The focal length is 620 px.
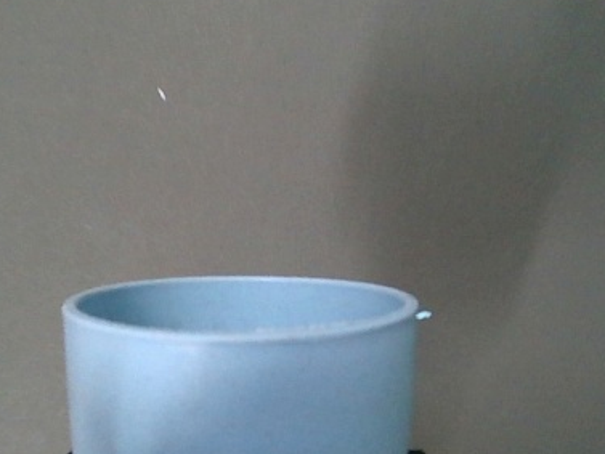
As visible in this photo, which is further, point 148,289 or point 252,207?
point 252,207

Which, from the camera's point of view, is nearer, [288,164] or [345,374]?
[345,374]

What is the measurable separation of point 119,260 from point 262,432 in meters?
0.21

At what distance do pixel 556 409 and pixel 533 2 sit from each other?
0.627 ft

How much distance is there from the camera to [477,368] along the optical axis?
0.30 m

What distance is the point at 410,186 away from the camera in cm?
29.4

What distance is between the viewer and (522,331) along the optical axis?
11.80 inches

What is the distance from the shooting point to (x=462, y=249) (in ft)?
0.97

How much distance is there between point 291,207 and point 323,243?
2.3 cm

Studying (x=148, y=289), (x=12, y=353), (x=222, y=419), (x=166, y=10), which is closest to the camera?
(x=222, y=419)

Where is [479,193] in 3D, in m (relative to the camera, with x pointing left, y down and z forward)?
(-0.082, -0.015, 0.293)

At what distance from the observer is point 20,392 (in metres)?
0.31

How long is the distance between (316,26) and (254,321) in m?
0.16

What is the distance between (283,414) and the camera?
0.354 feet

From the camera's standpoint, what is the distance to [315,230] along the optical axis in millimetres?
298

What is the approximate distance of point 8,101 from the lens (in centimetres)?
29.6

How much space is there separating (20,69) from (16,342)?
0.446 ft

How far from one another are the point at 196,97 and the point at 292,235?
0.08 m

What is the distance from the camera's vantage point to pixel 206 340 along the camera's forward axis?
10.4 centimetres

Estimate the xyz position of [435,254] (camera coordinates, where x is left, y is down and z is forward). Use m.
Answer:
(-0.063, 0.013, 0.297)

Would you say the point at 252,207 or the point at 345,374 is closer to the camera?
the point at 345,374

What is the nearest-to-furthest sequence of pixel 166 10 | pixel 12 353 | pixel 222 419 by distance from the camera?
pixel 222 419, pixel 166 10, pixel 12 353

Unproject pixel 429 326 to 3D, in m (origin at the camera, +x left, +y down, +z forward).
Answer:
(-0.061, 0.048, 0.301)
